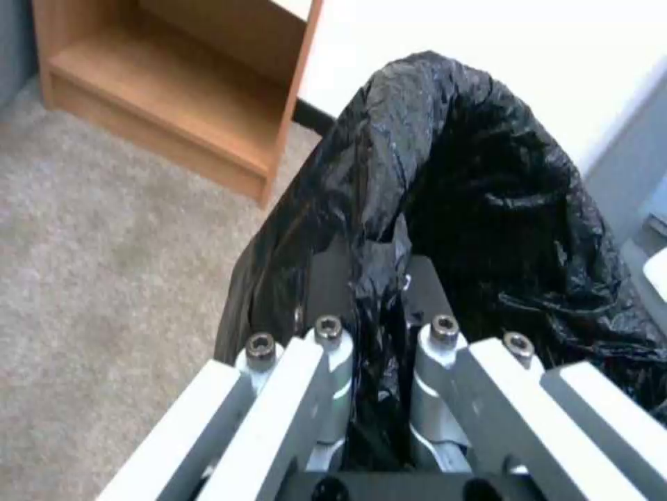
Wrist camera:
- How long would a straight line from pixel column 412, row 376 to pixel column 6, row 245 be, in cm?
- Approximately 54.0 cm.
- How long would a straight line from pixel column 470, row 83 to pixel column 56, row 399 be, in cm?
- Approximately 44.6 cm.
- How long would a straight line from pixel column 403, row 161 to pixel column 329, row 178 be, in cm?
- Approximately 2.8 cm.
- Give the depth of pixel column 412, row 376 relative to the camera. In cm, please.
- About 9.8 cm from the camera.
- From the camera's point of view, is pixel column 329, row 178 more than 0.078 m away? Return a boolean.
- True
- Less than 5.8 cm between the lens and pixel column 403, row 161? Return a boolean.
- False
